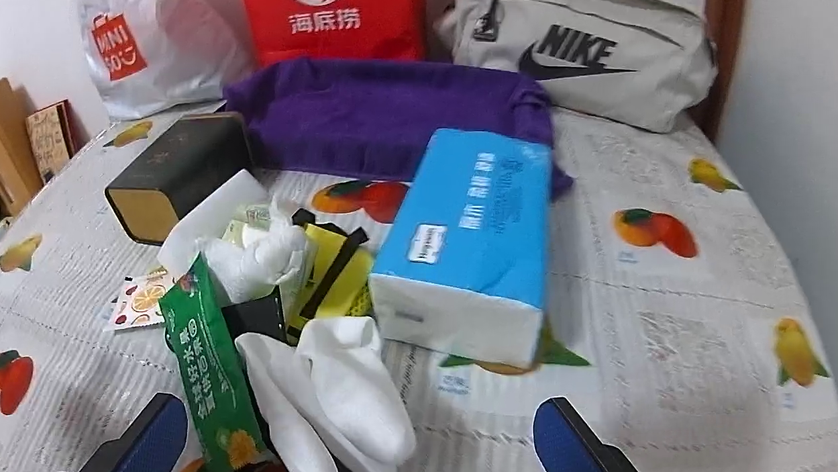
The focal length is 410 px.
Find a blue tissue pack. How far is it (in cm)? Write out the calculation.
Location: (469, 240)
Opposite edges: (392, 225), (547, 261)
Apparent span = sqrt((547 - 392)^2 + (261 - 225)^2) = 159 px
Physical span: about 8.4 cm
Distance = focal length * physical span / apparent span = 410 * 8.4 / 159 = 21.7 cm
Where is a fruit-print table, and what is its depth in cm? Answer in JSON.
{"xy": [687, 307], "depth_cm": 22.3}
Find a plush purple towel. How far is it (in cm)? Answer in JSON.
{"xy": [385, 119], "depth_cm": 41.9}
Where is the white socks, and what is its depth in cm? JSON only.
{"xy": [345, 401], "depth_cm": 16.7}
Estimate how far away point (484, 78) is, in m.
0.431
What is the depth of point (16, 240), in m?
0.372
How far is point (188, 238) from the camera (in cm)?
25.0
